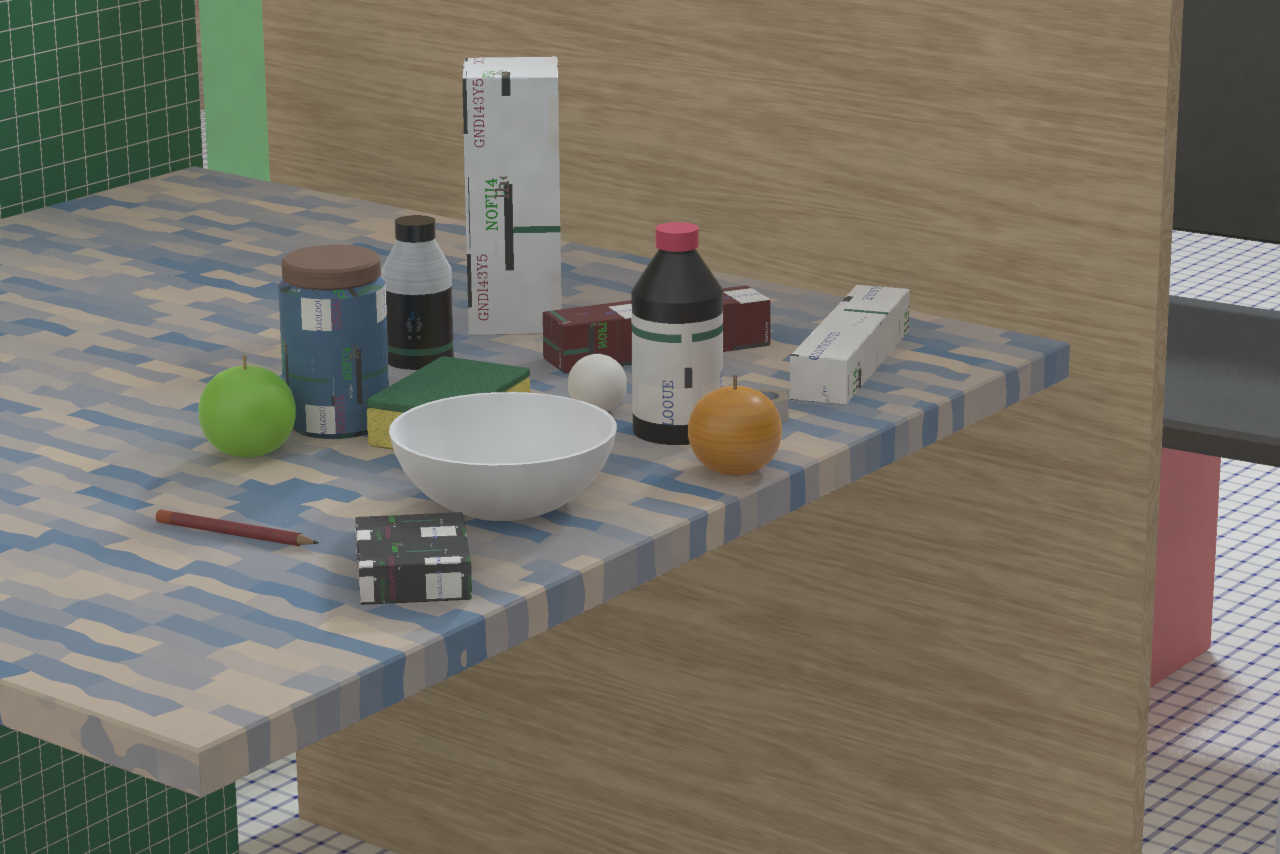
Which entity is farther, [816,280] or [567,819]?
[567,819]

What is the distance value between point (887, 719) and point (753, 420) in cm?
74.2

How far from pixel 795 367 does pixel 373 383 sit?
310 mm

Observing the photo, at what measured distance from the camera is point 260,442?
7.156 ft

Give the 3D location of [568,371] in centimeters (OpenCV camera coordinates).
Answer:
(-5.4, -4.2, 238.1)

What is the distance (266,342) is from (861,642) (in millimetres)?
649

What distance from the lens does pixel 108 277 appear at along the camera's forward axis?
103.91 inches

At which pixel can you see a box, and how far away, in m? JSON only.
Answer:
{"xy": [413, 558], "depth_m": 1.948}

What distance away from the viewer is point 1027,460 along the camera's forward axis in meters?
2.648

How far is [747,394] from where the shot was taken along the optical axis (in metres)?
2.146

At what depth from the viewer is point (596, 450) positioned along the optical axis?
205.8 centimetres

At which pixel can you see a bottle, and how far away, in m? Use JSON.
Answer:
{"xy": [674, 336], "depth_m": 2.199}

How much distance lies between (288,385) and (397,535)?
0.947ft

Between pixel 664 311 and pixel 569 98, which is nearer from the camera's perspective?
pixel 664 311

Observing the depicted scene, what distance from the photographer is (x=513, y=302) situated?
2469 millimetres

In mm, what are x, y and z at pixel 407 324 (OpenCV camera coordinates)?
(-171, -75, 2334)

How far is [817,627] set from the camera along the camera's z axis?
2835 mm

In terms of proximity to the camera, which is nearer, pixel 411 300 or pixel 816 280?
pixel 411 300

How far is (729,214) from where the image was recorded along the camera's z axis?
9.101 feet
